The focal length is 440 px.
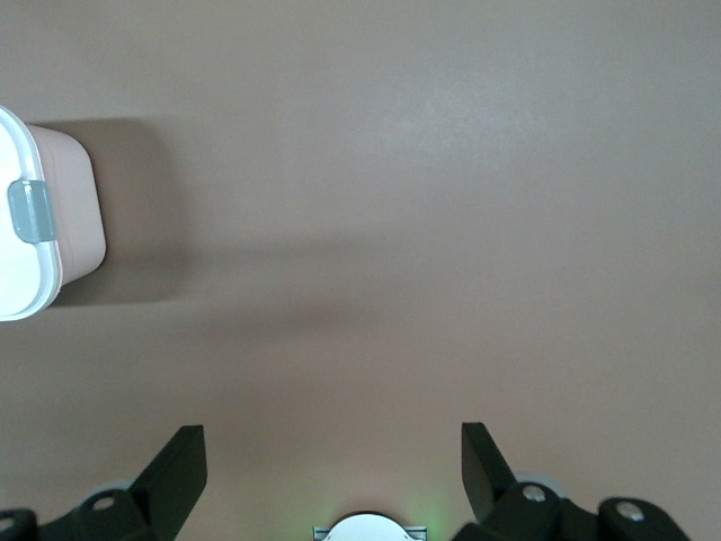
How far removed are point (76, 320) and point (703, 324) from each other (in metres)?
0.914

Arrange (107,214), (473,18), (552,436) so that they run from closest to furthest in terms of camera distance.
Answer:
(473,18) → (107,214) → (552,436)

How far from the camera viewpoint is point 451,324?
0.627m

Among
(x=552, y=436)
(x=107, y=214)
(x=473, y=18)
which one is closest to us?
(x=473, y=18)

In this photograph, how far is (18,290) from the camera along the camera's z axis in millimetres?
477

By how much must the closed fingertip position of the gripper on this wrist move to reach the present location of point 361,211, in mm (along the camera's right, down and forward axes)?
(8, -143, 432)

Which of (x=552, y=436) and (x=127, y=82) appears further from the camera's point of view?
(x=552, y=436)

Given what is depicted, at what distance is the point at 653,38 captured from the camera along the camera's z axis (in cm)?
53.3

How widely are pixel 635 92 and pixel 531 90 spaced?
0.434 feet

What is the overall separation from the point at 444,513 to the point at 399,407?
205 mm

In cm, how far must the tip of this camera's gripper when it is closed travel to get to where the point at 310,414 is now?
53.4

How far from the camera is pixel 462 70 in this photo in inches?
21.66

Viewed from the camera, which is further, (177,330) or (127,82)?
(177,330)

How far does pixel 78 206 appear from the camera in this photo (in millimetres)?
540

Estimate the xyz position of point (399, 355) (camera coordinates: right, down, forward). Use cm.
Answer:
(5.3, 12.2, 64.1)

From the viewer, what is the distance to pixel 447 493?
0.693 metres

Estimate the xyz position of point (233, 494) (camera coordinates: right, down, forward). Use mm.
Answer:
(-212, 363, 708)

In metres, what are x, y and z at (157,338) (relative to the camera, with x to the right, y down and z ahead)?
(-0.309, 0.100, 0.650)

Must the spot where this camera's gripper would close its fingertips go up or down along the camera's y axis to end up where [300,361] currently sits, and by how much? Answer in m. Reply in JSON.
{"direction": "down", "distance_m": 0.073}

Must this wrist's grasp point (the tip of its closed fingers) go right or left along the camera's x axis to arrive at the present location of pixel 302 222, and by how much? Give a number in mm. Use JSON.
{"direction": "left", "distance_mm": 73}

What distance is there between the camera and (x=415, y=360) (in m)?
0.642

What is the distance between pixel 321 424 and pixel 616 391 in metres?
0.445

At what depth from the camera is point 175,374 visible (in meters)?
0.662

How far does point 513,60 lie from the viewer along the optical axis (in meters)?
0.545

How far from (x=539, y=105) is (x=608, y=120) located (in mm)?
93

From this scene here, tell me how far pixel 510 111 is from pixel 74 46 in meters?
0.570
